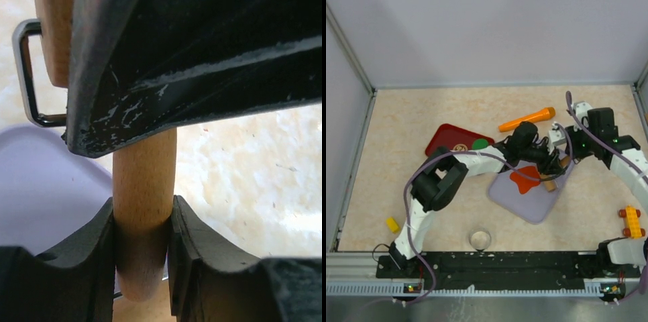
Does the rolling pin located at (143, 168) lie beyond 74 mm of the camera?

yes

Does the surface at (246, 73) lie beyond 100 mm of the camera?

no

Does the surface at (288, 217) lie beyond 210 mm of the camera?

yes

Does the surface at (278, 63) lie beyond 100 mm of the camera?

no

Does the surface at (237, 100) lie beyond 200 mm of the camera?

no

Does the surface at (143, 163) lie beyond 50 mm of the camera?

yes

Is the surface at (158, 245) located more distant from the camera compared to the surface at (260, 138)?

no

